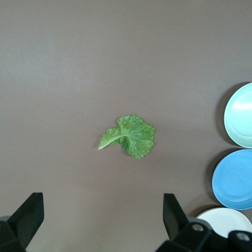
| depth at point <72, 138> (inches) | 24 |
| est. distance point <201, 55> to point <61, 110> (inches) | 17 |
| camera depth of point <4, 233> (inches) | 4 |
| point <205, 170> depth value (inches) | 26 |
| point <148, 141> z-depth (inches) | 24 |
| point <61, 110> camera distance (inches) | 23 |
